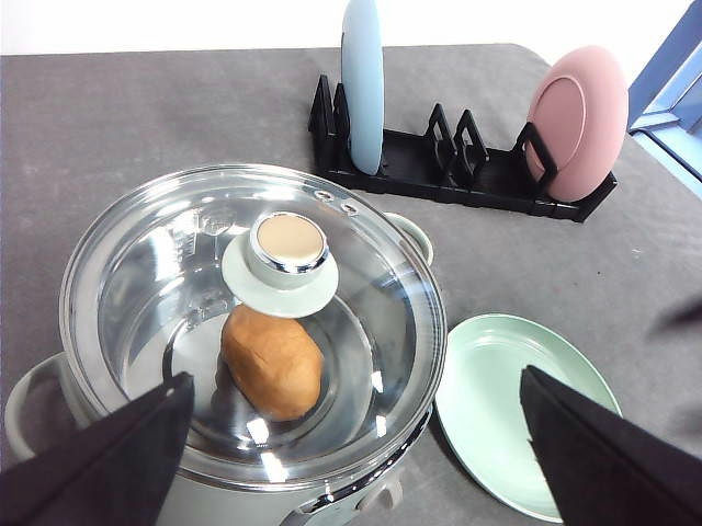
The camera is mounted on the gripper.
Input: If a divider were set up midway between the lid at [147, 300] and the potato, which compartment would the lid end up in, from the camera's view: left or right?
Output: left
Input: Which half of the photo could be discarded by mistake without losing the lid, right or left?
Output: right
